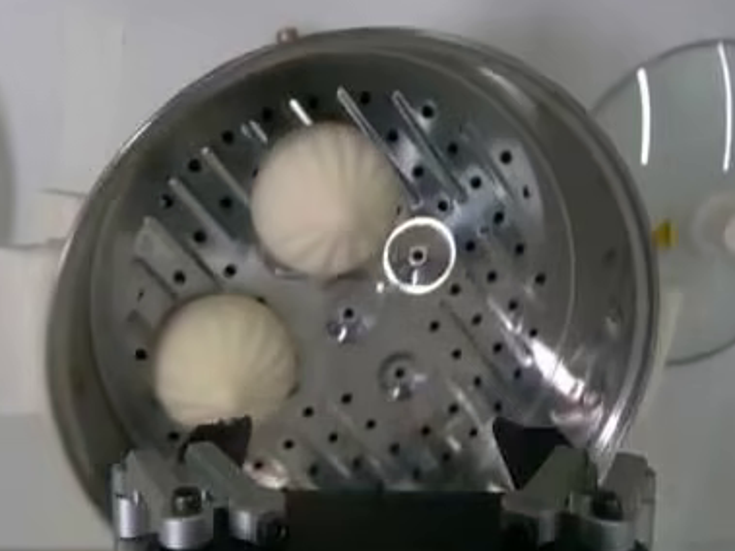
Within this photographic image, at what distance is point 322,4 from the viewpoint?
17.96 inches

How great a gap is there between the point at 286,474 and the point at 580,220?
0.763 feet

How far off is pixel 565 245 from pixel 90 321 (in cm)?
27.6

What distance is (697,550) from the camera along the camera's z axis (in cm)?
69.7

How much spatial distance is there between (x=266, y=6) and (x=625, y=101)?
0.302 m

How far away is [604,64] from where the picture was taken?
0.521 metres

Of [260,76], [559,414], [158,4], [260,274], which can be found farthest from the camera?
[158,4]

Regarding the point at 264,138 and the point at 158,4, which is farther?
the point at 158,4

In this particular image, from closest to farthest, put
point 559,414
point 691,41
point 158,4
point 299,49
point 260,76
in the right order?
point 299,49, point 260,76, point 559,414, point 158,4, point 691,41

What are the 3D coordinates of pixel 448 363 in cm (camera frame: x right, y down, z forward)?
(5.0, 5.4, 39.4)

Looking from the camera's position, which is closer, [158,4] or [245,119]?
[245,119]

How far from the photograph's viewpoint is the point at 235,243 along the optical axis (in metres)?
0.342

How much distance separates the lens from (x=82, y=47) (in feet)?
1.397

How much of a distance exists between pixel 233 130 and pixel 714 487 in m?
0.647

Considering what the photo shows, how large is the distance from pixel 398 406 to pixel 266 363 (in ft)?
0.347

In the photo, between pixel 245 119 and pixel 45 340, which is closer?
pixel 45 340

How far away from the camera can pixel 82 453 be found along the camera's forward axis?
0.964 feet

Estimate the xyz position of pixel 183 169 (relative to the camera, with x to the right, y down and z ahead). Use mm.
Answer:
(-95, -55, 325)

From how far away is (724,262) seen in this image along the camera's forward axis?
604 millimetres

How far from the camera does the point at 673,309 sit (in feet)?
1.190

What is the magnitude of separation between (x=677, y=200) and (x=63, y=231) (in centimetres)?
50.2

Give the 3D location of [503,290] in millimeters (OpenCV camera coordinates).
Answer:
(82, 9, 388)

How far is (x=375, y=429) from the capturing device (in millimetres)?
397
